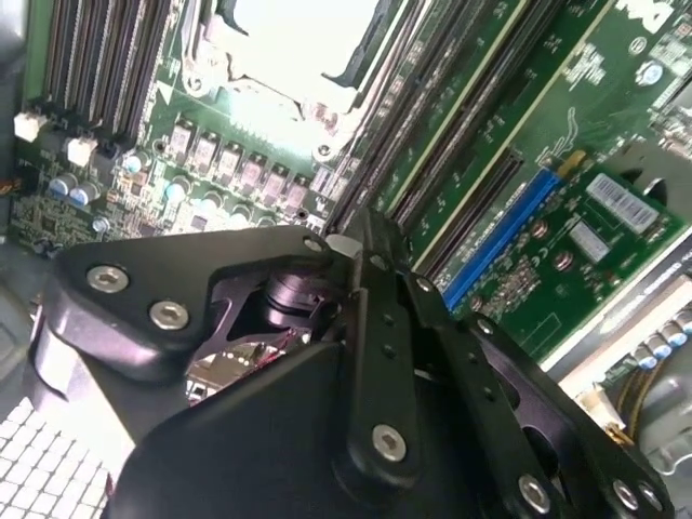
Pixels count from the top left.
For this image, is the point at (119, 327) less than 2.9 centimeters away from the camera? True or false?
False.
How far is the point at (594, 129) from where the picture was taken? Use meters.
I'd say 0.169 meters.
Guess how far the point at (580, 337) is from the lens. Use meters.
0.134 meters from the camera.
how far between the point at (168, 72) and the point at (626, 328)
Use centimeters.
Best guess: 23.4 centimeters.
